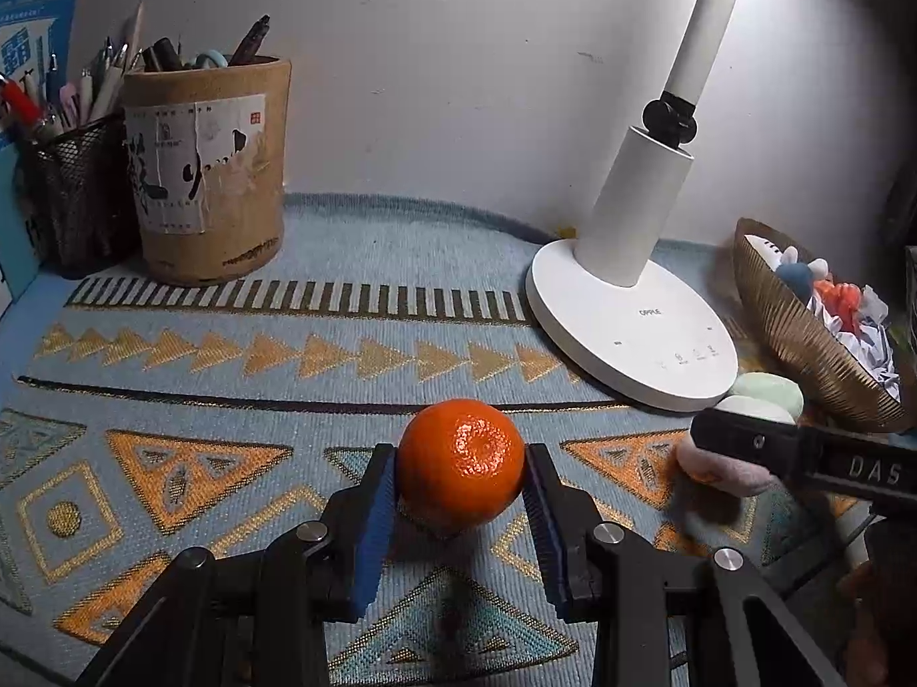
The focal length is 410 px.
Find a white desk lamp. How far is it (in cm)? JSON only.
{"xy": [628, 317], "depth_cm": 23.4}
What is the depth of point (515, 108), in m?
0.247
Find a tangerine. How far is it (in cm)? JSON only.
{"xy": [462, 464], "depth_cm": 10.3}
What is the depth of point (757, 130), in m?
0.263
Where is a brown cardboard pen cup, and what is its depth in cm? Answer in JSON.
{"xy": [208, 170], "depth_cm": 15.9}
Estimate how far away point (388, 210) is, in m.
0.285
